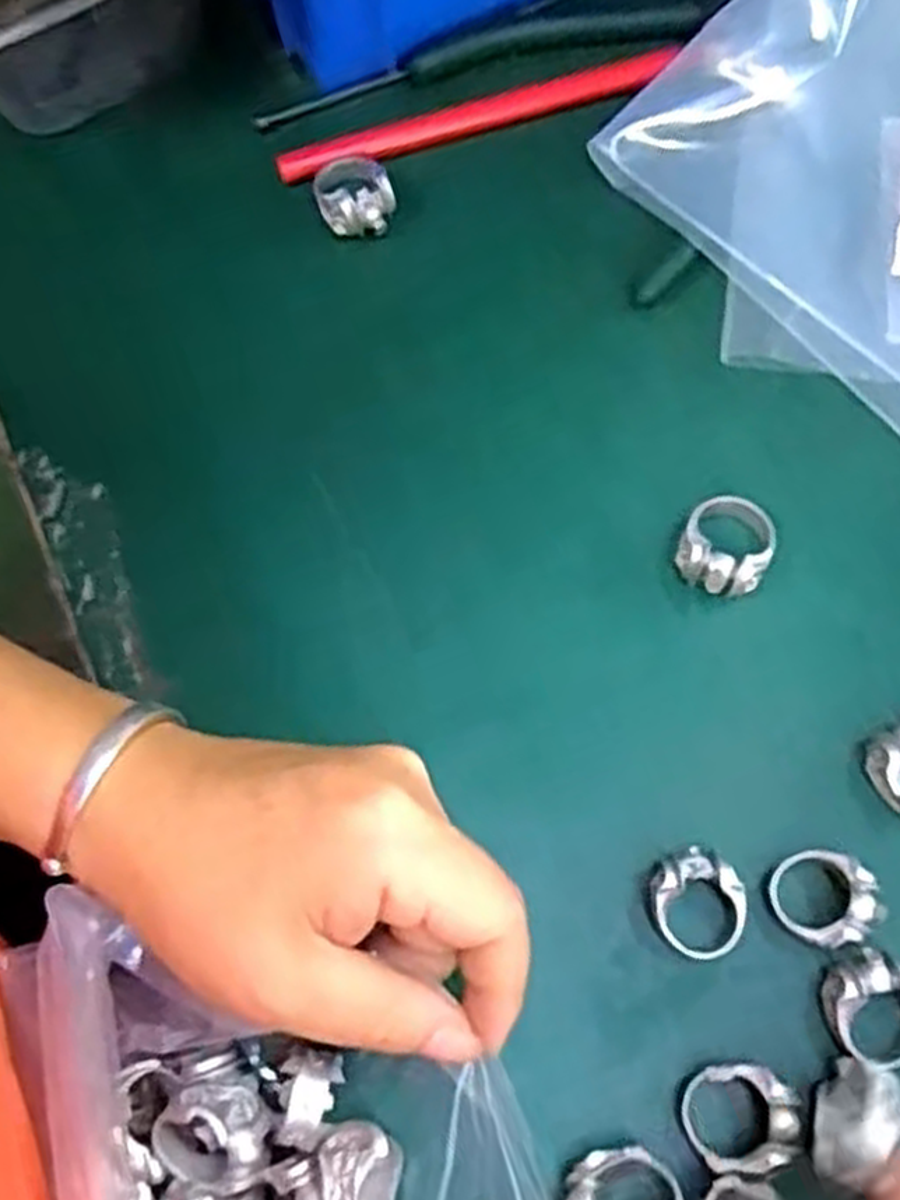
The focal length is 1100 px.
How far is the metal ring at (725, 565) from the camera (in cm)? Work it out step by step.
Edge pixels: (675, 546), (777, 546)
Actual span ≈ 3.1 cm
Span in the image = 777 − 675 = 102 px
Depth = focal length × actual span ÷ span in the image = 1100 × 3.1 ÷ 102 = 33.4 cm
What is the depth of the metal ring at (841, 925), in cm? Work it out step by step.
Edge pixels: (765, 900), (880, 900)
Actual span ≈ 3.2 cm
Span in the image = 880 − 765 = 115 px
Depth = focal length × actual span ÷ span in the image = 1100 × 3.2 ÷ 115 = 30.6 cm
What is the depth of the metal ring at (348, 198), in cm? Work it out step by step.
Edge pixels: (312, 197), (397, 197)
Actual span ≈ 2.8 cm
Span in the image = 397 − 312 = 85 px
Depth = focal length × actual span ÷ span in the image = 1100 × 2.8 ÷ 85 = 36.2 cm
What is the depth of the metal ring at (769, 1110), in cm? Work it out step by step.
Edge pixels: (676, 1117), (801, 1117)
Actual span ≈ 3.3 cm
Span in the image = 801 − 676 = 125 px
Depth = focal length × actual span ÷ span in the image = 1100 × 3.3 ÷ 125 = 29.0 cm
